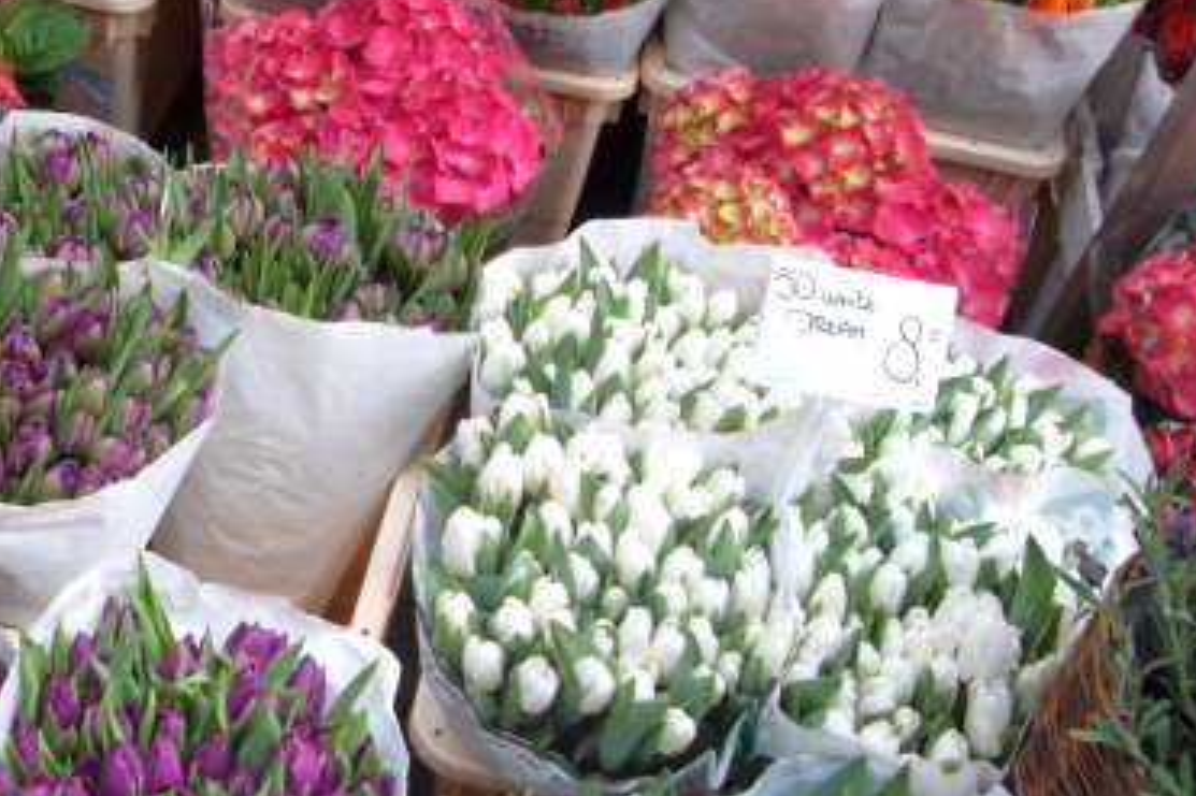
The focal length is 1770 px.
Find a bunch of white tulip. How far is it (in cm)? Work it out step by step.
Position in the image: (598, 591)
Edges: (452, 443), (730, 726)
Span in the image = sqrt((730 - 452)^2 + (726 - 443)^2) = 397 px
Actual span: about 24.9 cm
Distance = focal length * actual span / span in the image = 1770 * 24.9 / 397 = 111.0 cm
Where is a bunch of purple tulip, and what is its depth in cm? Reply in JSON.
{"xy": [59, 385], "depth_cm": 118.4}
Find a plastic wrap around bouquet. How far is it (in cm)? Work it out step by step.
Position in the image: (388, 95)
Edges: (204, 49), (559, 133)
Span in the image = sqrt((559 - 204)^2 + (133 - 49)^2) = 365 px
Actual span: about 32.1 cm
Distance = focal length * actual span / span in the image = 1770 * 32.1 / 365 = 155.7 cm
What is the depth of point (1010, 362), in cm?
140.6
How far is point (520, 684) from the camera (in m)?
1.055
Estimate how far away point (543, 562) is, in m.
1.135
